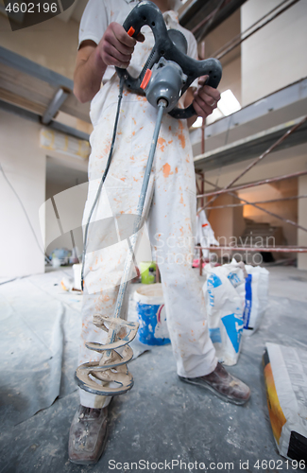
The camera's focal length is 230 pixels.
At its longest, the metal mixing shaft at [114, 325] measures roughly 0.620 m.
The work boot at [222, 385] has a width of 0.089 m.
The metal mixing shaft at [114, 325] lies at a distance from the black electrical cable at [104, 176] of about 0.441 m.
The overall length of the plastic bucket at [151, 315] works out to 0.277 m.
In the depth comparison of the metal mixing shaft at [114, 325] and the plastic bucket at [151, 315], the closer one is the metal mixing shaft.
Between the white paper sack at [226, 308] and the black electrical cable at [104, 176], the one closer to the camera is the black electrical cable.
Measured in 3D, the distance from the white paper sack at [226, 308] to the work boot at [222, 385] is 0.301 m.
